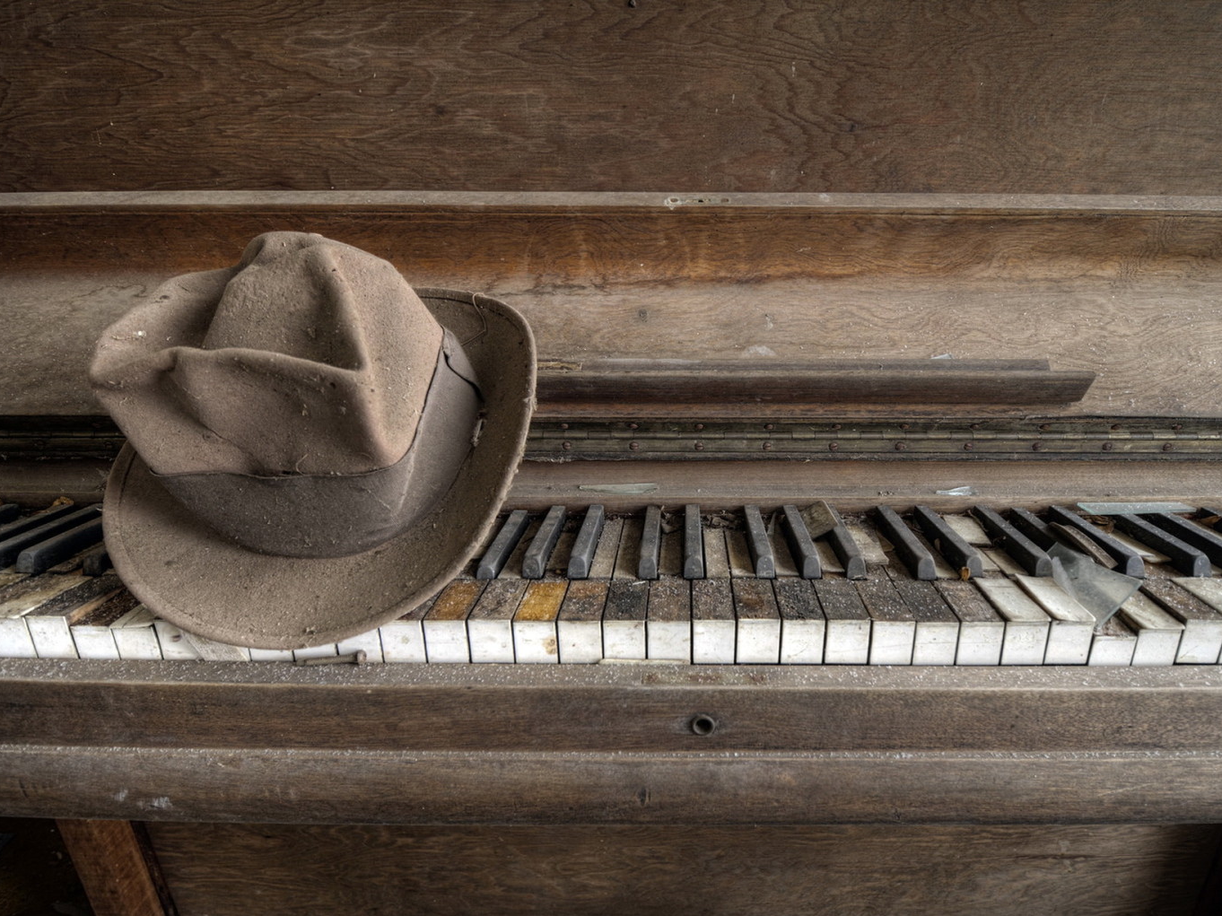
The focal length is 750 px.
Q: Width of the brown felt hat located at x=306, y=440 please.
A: about 240mm
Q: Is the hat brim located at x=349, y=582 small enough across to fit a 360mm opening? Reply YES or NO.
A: YES
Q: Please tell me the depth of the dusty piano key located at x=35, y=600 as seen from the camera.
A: about 415mm
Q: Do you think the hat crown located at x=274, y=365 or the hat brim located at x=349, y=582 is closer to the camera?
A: the hat crown
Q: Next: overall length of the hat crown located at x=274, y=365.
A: about 172mm
